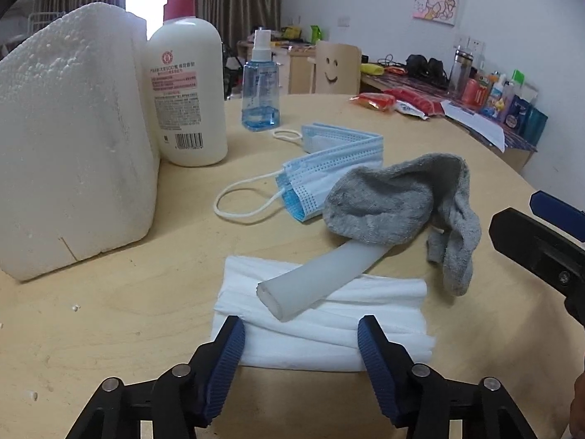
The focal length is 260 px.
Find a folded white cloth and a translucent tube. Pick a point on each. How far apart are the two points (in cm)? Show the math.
Folded white cloth: pixel (323, 339), depth ≈ 11.5 cm
Translucent tube: pixel (319, 281), depth ≈ 12.6 cm
Offset across the image ≈ 2.6 cm
Depth offset = 12.6 - 11.5 = 1.1 cm
Total distance = √(offset across the image² + depth offset²) = √(2.6² + 1.1²) = 2.8 cm
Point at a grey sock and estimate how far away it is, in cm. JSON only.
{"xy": [398, 211], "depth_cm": 15.0}
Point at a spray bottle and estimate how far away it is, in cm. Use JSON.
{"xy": [261, 90], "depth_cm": 23.7}
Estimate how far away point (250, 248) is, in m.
0.15
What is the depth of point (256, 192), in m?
0.19
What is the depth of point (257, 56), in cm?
20.8
